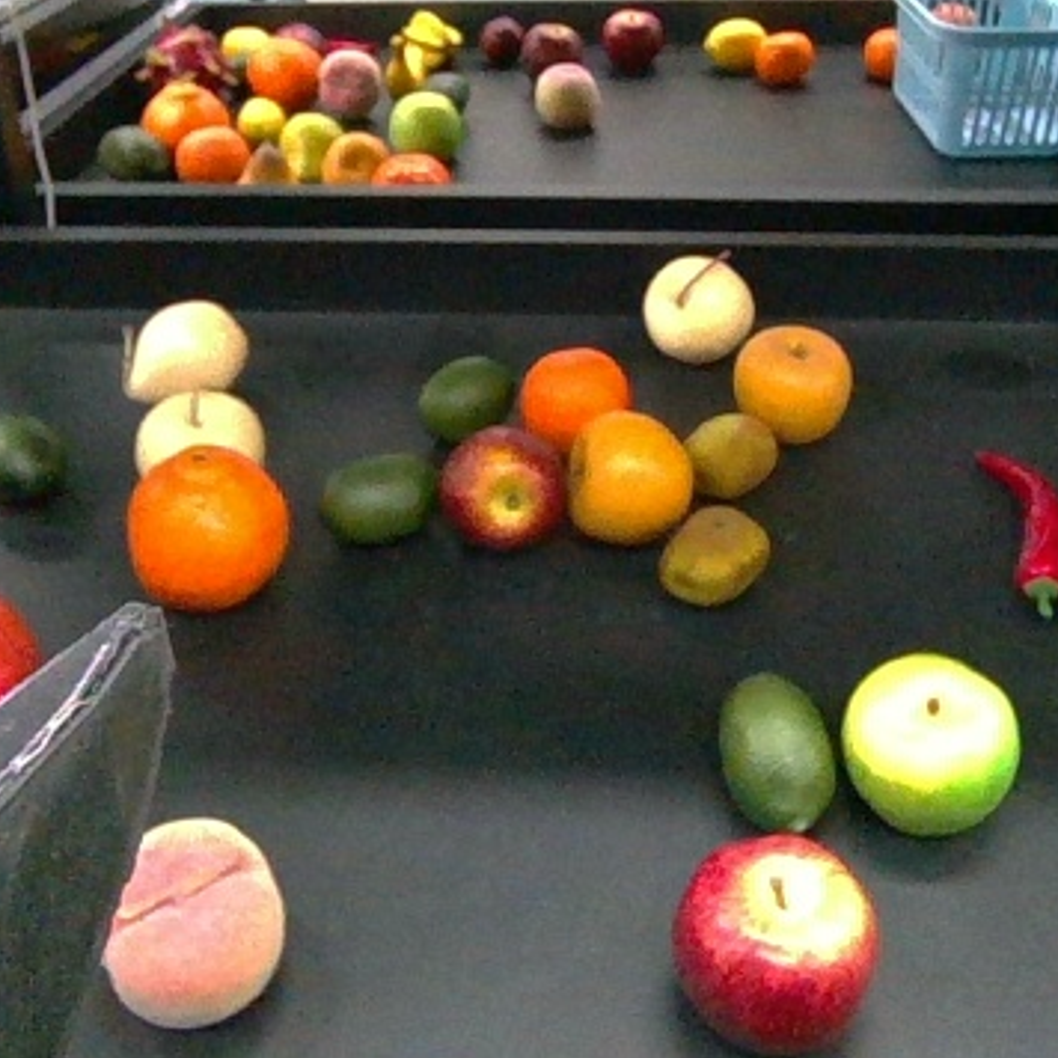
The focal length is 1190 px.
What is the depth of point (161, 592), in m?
0.699
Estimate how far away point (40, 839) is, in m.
0.078
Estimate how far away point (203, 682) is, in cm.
66.9
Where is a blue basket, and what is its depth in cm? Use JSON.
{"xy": [991, 84], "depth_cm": 145.8}
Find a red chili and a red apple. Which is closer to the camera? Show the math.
Red chili: at (1041, 566), depth ~ 72.6 cm
Red apple: at (771, 937), depth ~ 46.5 cm
Depths: 46.5 < 72.6
Closer: red apple
